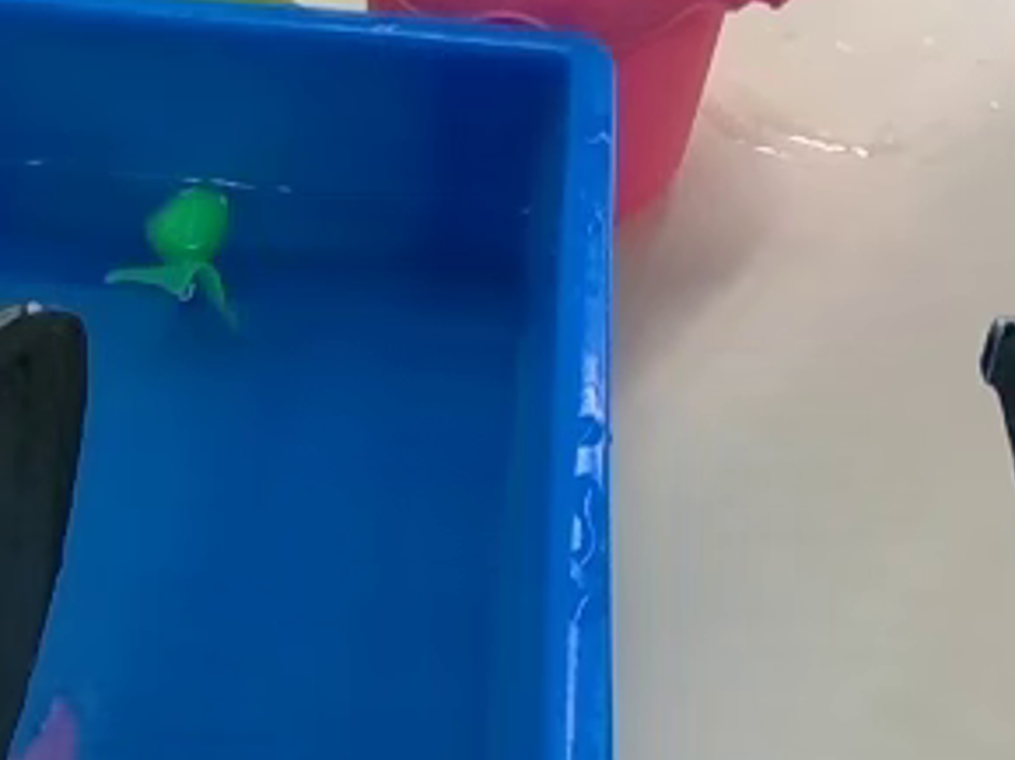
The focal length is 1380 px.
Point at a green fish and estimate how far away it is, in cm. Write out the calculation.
Pixel: (187, 232)
Endpoints: (171, 296), (208, 186)
Size in pixels = √((208 - 171)² + (296 - 186)²) = 116 px
True size ≈ 2.9 cm
Distance from the camera = focal length × true size / size in pixels = 1380 × 2.9 / 116 = 34.5 cm
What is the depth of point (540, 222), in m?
0.309
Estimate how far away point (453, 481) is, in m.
0.303
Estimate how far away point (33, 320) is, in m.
0.091
